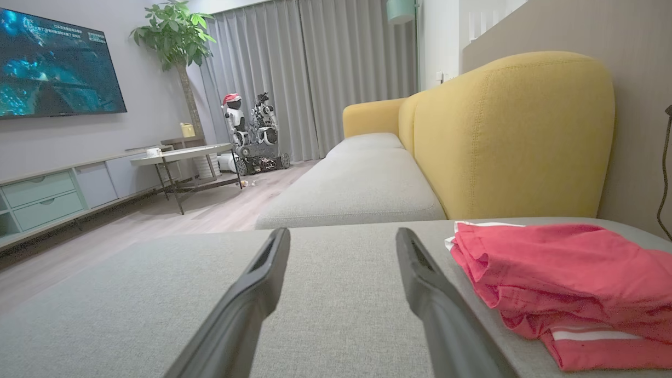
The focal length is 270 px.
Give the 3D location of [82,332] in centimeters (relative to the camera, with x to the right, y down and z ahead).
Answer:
(-33.0, 18.5, 32.6)

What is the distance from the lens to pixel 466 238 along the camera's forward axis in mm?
304

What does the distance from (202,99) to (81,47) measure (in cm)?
162.8

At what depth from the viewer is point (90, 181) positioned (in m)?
2.016

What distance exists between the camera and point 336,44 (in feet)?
11.794

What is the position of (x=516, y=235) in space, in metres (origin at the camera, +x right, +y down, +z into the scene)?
(0.200, 0.051, 0.291)

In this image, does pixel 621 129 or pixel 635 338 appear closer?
pixel 635 338

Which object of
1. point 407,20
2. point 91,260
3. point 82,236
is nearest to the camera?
point 91,260

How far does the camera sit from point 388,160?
4.222 ft

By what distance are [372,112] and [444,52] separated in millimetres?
935

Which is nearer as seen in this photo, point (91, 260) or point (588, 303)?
point (588, 303)

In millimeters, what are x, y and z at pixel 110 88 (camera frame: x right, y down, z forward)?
(-2036, -911, 2494)

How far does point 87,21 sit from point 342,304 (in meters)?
3.383

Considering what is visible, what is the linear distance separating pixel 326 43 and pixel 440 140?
3.247 m

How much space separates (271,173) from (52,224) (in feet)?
6.437

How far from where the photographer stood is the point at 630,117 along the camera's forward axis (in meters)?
0.520

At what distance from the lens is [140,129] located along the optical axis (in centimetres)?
284.3

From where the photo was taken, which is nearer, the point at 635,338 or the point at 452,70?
the point at 635,338

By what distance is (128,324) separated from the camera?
1.082 feet

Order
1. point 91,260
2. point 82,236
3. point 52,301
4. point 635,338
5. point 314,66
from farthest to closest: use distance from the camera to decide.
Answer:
point 314,66 → point 82,236 → point 91,260 → point 52,301 → point 635,338

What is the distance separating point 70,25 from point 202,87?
5.626ft

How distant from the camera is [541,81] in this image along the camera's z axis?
21.52 inches

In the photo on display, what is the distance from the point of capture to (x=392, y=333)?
0.261 m
